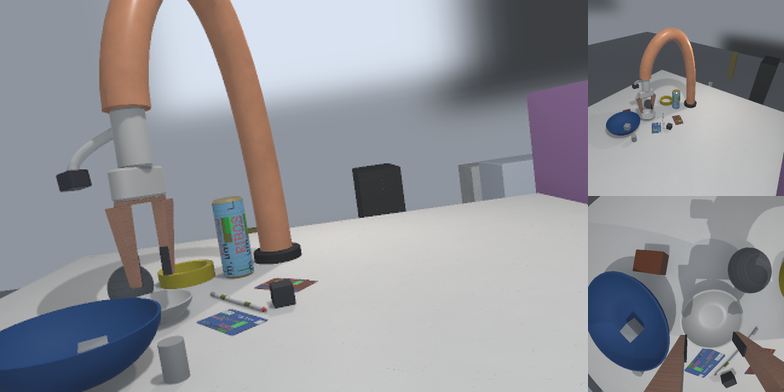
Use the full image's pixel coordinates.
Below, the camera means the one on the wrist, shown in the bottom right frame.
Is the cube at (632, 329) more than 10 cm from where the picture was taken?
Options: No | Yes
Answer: Yes
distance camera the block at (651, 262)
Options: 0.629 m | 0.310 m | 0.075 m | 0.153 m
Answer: 0.153 m
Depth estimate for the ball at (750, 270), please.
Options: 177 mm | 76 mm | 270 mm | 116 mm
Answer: 116 mm
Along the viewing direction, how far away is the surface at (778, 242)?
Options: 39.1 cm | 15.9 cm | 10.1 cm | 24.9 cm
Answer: 15.9 cm
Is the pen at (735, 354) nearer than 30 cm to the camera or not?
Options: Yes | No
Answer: Yes
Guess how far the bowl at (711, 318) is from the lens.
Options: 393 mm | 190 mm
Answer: 190 mm
